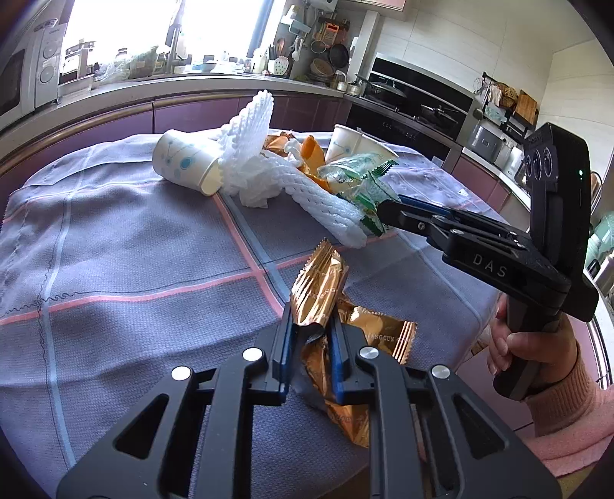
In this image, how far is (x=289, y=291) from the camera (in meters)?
0.158

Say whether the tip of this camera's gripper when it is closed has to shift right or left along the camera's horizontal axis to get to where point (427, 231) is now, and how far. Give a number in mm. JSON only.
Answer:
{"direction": "right", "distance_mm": 70}

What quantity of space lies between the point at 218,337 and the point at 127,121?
0.598 m

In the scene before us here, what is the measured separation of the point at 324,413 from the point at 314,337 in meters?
0.047

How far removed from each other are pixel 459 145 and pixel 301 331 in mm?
1634

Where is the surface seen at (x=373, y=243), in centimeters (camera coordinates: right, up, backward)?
(6.4, 0.5, -22.8)

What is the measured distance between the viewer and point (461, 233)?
3.98 inches

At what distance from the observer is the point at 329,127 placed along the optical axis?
1.526 m

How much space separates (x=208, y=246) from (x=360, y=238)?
0.376 ft

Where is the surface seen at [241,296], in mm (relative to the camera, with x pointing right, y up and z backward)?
(-43, -31, -143)

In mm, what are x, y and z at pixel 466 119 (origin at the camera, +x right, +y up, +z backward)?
(1259, 1029, -1368)

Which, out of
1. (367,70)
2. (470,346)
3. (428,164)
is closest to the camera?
(470,346)

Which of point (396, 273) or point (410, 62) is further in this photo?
point (410, 62)

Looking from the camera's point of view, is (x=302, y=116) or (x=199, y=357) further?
(x=302, y=116)

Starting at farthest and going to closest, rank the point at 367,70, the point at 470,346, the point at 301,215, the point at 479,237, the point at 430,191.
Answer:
the point at 367,70 → the point at 430,191 → the point at 301,215 → the point at 470,346 → the point at 479,237

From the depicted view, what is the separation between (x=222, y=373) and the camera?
0.065m

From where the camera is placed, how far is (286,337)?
3.40 inches

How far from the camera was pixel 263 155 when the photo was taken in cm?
19.2

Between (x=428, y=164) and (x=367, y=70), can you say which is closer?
(x=428, y=164)

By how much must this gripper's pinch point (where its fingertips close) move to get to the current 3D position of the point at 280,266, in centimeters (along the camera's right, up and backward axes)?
(-2.1, 2.1, -4.2)

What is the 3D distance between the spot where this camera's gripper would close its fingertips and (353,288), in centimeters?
5.6

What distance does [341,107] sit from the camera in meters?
1.437

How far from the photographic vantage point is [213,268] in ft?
0.502

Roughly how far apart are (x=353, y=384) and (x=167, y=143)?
241mm

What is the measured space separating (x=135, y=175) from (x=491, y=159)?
178.6cm

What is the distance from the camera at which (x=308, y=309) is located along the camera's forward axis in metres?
0.097

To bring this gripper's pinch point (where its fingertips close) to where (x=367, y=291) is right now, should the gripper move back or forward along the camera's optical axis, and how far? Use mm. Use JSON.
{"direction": "forward", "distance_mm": 46}
